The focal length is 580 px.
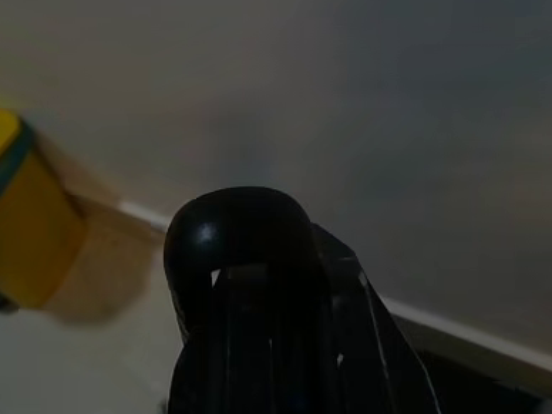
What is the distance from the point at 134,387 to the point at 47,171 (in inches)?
13.02

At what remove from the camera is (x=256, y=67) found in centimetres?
45.1

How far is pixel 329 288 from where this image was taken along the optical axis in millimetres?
79

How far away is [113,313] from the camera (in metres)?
0.861

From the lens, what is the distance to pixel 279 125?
0.503 m

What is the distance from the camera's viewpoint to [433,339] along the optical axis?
0.711 metres

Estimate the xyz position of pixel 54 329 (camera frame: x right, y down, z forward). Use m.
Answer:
(-0.334, 0.184, 0.861)

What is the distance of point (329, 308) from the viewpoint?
0.077 metres

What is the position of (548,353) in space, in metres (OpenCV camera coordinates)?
(0.298, 0.160, 0.654)

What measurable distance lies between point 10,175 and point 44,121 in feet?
0.272

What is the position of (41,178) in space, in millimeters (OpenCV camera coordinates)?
(-332, -40, 798)

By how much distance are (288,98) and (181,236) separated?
0.391 meters

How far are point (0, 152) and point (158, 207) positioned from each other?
218 millimetres

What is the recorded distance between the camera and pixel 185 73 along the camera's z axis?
1.634ft

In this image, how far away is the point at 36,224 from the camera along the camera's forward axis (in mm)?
808

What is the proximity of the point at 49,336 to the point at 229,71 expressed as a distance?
1.892 ft

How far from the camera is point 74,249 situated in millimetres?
906
